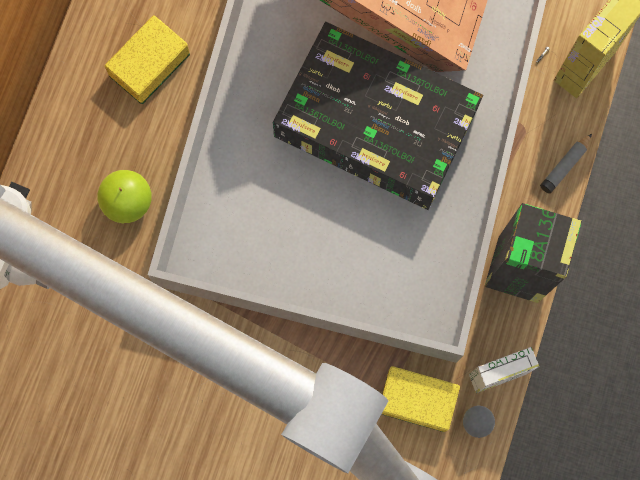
What distance separates the box @ x=533, y=253 from the sponge @ x=147, y=59? Use m.

Around 0.57 metres, point to point.

Looking at this photo, what's the depth of the sponge @ x=147, y=59? Use m.

Depth: 1.65 metres.

How much distance separates the camera from the box @ x=533, y=253? Use m.

I'd say 1.45 metres.

Is distance camera to pixel x=265, y=156 smaller than 4 metres? (Y/N)

Y

How far are pixel x=430, y=107 and pixel x=470, y=245 from each other? Use m.

Just about 0.19 metres.

